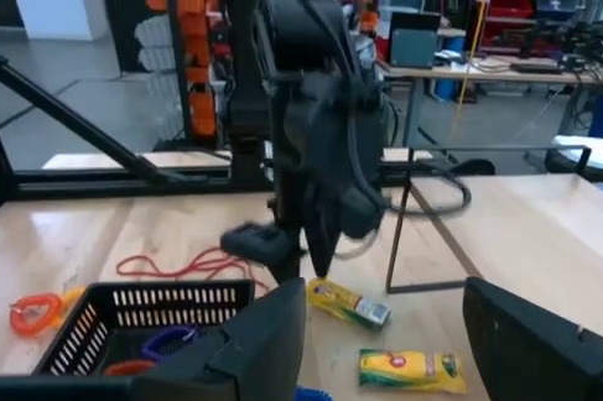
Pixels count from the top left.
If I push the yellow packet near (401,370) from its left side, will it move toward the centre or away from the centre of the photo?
away from the centre

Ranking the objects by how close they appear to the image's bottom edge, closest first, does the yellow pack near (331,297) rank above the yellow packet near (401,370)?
no

